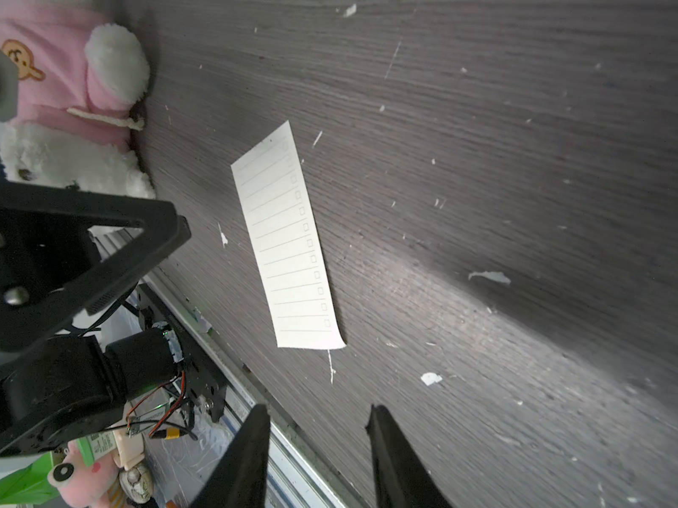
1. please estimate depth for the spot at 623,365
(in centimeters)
The camera is 10.2 cm from the spot at 623,365.
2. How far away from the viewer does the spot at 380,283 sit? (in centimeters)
About 15.5 cm from the camera.
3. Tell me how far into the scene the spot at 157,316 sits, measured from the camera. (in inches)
Somewhere near 14.0 in.
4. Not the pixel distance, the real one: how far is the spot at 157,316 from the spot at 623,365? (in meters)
About 0.420 m.
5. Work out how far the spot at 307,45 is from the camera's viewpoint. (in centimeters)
About 15.4 cm.
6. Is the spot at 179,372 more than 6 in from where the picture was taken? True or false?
True.
